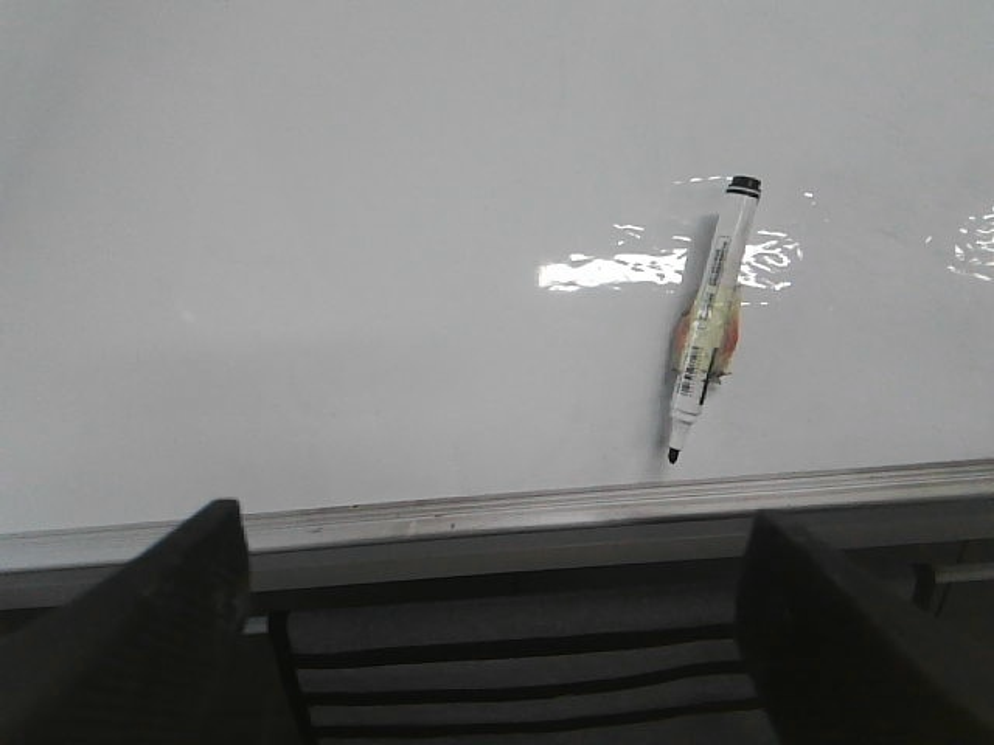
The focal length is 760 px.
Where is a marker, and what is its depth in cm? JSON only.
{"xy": [705, 340], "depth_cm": 35.5}
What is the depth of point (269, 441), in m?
0.376
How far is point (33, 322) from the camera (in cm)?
37.2
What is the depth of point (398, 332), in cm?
37.6
